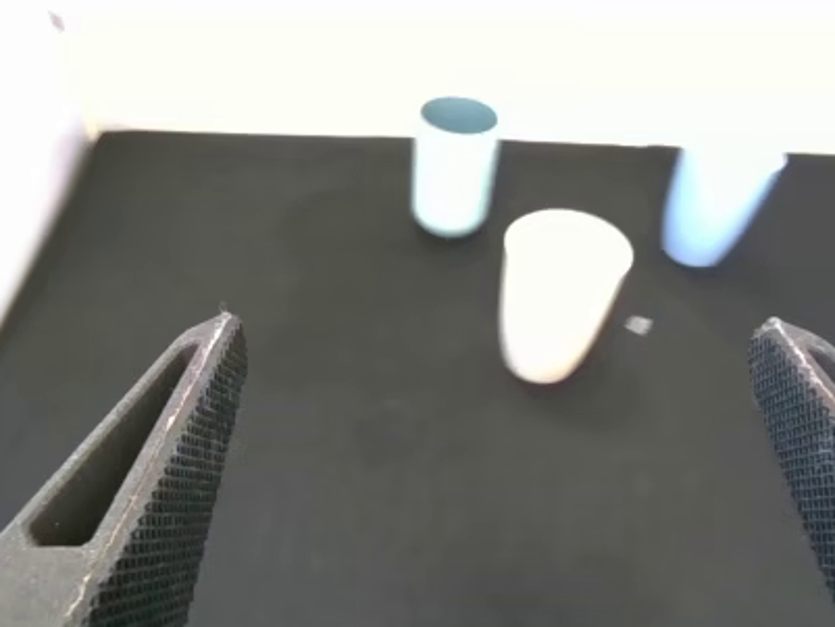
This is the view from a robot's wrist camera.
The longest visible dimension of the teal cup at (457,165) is 11.6 centimetres.
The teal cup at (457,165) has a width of 6.7 centimetres.
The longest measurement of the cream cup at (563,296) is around 11.6 centimetres.
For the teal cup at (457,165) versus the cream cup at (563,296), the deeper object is the teal cup.
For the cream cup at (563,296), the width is 7.4 centimetres.
